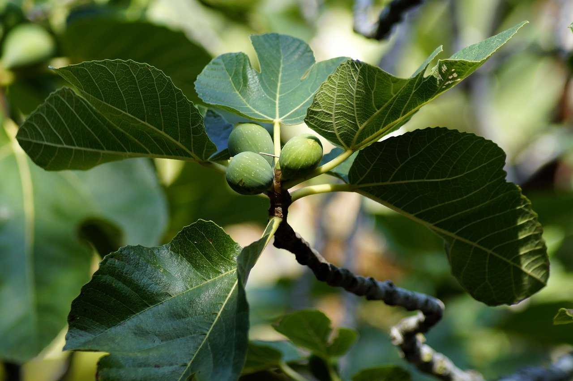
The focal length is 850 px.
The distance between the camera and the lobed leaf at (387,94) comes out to 47.6 cm.
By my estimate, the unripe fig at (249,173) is 48.2 cm from the camera.
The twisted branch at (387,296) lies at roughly 57.8 cm from the camera.
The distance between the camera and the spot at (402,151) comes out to 50.9 cm.
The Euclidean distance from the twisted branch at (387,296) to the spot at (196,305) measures 15.4 cm.
